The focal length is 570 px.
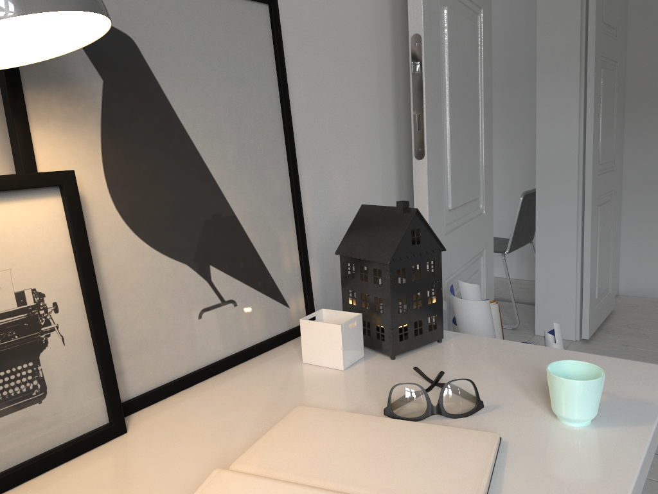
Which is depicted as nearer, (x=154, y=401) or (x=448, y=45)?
(x=154, y=401)

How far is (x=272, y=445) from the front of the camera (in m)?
0.64

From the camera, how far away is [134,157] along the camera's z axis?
2.59 ft

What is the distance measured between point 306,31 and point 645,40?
131 inches

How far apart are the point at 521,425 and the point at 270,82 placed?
27.1 inches

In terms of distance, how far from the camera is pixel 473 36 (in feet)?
5.21

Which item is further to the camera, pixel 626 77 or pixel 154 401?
pixel 626 77

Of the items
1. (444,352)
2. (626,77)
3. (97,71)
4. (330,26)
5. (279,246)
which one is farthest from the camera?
(626,77)

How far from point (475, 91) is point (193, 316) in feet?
3.68

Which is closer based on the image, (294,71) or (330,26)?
(294,71)

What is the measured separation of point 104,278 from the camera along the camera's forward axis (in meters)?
0.75

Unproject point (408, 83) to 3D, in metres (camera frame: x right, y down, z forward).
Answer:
(0.21, -0.43, 1.50)

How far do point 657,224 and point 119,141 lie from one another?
3866 millimetres

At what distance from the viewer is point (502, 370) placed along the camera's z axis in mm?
847

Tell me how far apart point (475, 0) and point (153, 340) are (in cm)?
131

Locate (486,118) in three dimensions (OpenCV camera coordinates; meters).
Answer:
(0.48, -0.39, 1.75)

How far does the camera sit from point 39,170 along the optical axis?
2.25 ft

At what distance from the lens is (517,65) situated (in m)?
4.22

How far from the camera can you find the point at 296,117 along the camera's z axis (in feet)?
3.78

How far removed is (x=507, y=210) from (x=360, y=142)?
133 inches

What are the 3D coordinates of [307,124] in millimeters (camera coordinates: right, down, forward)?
(-45, -250, 1182)

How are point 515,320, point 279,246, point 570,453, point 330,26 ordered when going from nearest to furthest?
point 570,453 < point 279,246 < point 330,26 < point 515,320

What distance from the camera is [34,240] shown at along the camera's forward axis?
658mm
